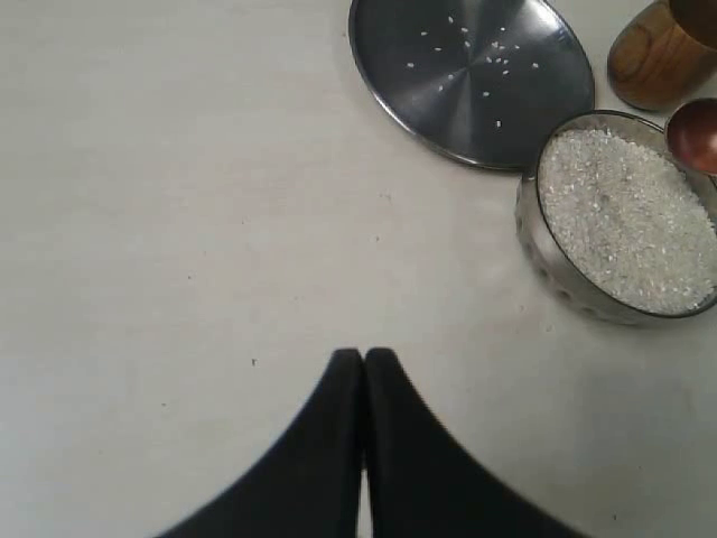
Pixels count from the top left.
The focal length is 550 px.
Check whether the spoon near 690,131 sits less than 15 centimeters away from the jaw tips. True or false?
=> false
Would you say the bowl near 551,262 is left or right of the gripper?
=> Right.
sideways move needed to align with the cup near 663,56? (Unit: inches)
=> Looks like 8.8 inches to the right.
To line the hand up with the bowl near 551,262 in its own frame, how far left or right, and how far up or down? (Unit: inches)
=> It's 4.4 inches to the right and 2.0 inches down in the gripper's frame.
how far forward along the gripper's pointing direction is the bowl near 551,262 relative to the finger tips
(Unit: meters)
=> Something like 0.196 meters.
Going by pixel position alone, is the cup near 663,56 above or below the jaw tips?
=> In the image, the cup near 663,56 is above the jaw tips.
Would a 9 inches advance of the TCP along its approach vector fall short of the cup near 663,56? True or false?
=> true
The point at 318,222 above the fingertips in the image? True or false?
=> True.
